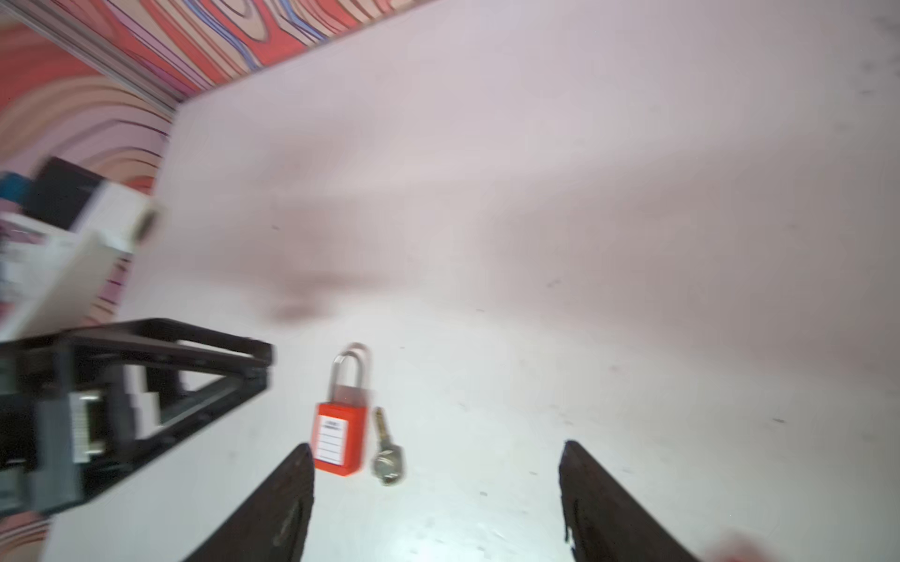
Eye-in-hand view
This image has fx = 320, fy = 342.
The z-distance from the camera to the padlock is 247 millimetres.
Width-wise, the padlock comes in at 40 millimetres.
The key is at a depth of 243 millimetres.
